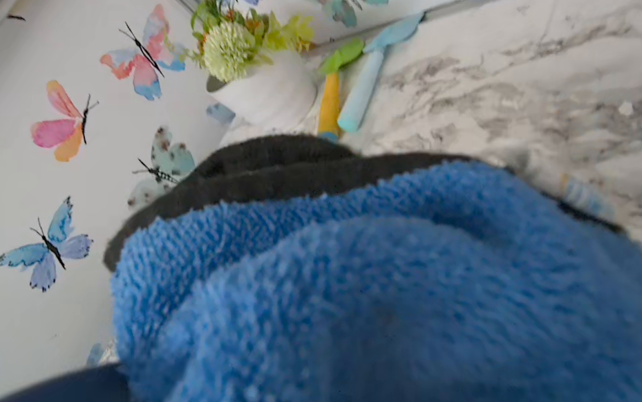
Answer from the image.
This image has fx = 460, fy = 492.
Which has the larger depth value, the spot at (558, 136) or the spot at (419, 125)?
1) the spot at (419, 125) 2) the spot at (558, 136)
1) the spot at (419, 125)
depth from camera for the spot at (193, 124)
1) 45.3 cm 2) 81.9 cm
2) 81.9 cm
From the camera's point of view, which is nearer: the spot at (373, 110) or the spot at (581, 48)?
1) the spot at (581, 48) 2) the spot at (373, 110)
1) the spot at (581, 48)
